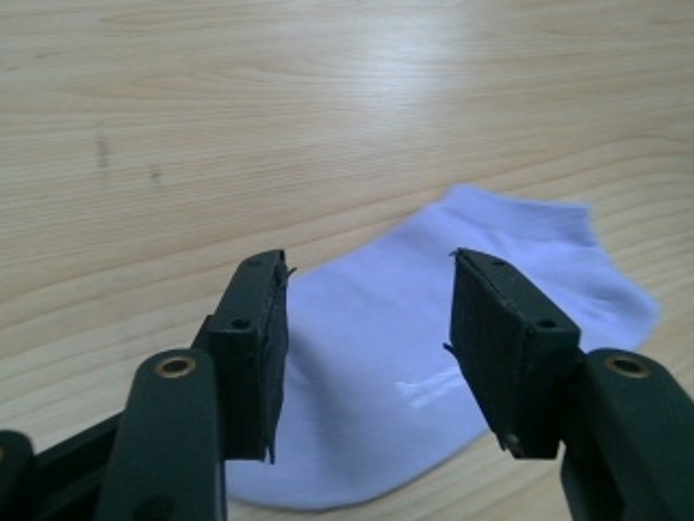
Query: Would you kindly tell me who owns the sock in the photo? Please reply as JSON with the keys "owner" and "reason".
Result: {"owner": null, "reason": "I can't tell who owns the sock from the photo."}
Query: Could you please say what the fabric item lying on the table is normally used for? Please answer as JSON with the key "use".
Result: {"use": "worn on the foot to keep it warm and comfortable"}
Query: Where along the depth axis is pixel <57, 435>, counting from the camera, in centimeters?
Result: about 14.1 cm
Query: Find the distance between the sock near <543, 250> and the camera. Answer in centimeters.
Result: about 20.5 cm
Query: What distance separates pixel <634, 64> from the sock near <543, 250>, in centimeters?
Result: about 19.0 cm
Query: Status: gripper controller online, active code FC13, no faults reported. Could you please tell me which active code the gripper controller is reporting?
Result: The gripper controller is reporting active code FC13.
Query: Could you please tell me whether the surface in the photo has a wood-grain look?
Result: Yes, the surface has a light wood-grain look.
